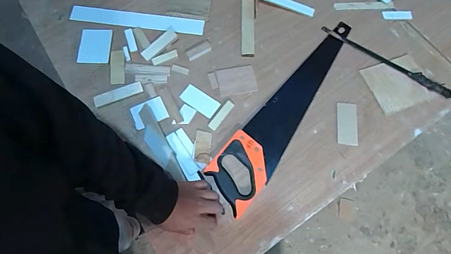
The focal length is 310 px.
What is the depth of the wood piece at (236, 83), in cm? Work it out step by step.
Opposite edges: (217, 85), (256, 77)
Real size ≈ 9.1 cm
Size in pixels = sqrt((256 - 217)^2 + (85 - 77)^2) = 40 px
Distance from the camera = focal length * real size / size in pixels = 310 * 9.1 / 40 = 70.5 cm
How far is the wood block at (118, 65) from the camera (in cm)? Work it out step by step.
Opposite edges: (117, 50), (117, 85)
Real size ≈ 8.4 cm
Size in pixels = 85 - 50 = 35 px
Distance from the camera = focal length * real size / size in pixels = 310 * 8.4 / 35 = 74.4 cm
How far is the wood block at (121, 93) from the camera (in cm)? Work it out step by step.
Opposite edges: (93, 103), (142, 86)
Real size ≈ 11.7 cm
Size in pixels = sqrt((142 - 93)^2 + (103 - 86)^2) = 52 px
Distance from the camera = focal length * real size / size in pixels = 310 * 11.7 / 52 = 69.8 cm
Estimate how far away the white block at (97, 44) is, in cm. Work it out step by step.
Opposite edges: (78, 47), (111, 47)
Real size ≈ 8.1 cm
Size in pixels = 111 - 78 = 33 px
Distance from the camera = focal length * real size / size in pixels = 310 * 8.1 / 33 = 76.1 cm
